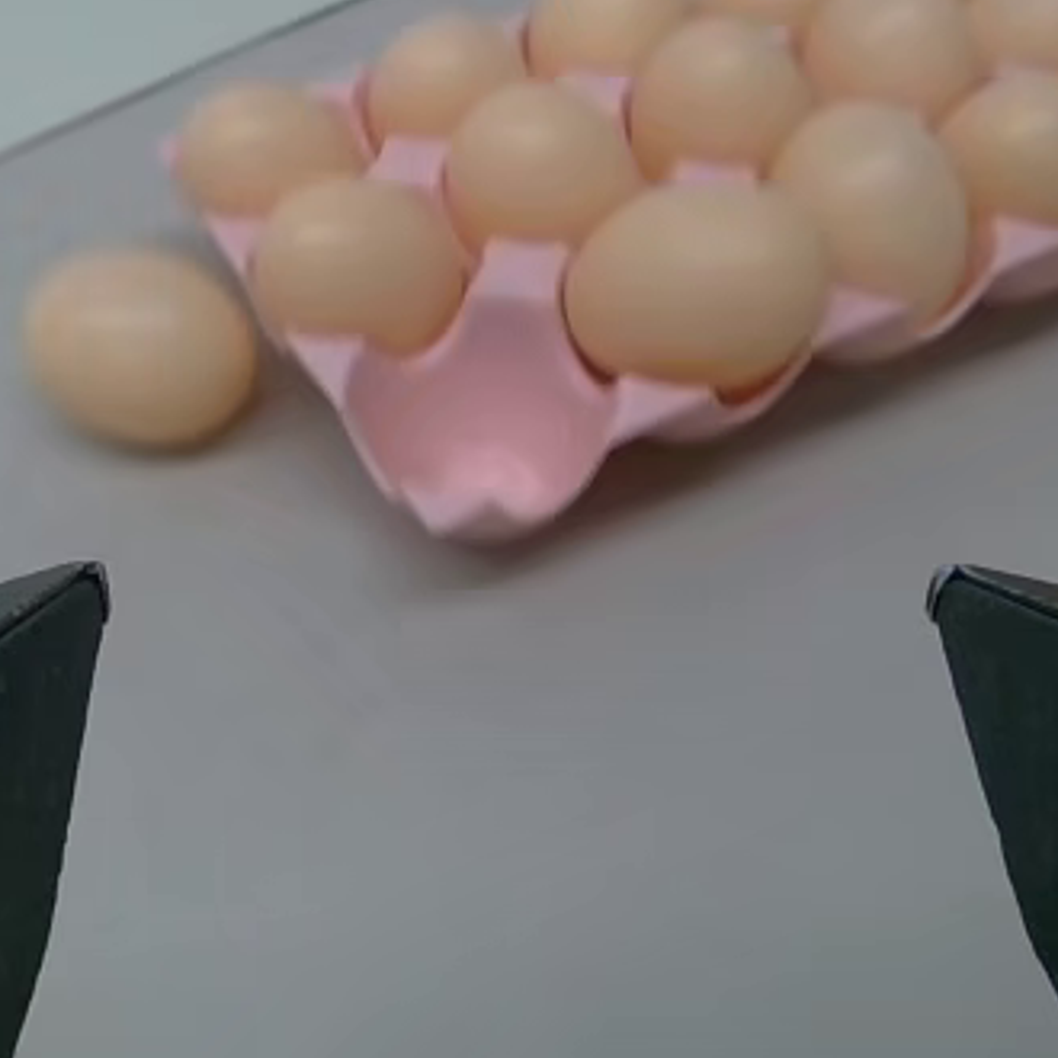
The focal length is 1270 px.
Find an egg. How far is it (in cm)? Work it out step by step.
Position in the image: (139, 347)
Edge pixels: (27, 349), (254, 349)
Size in pixels = 254 − 27 = 227 px
Physical size ≈ 4.4 cm
Depth = focal length × physical size / size in pixels = 1270 × 4.4 / 227 = 24.6 cm
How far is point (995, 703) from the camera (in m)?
0.096
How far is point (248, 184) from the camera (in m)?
0.263
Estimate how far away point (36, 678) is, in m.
0.085
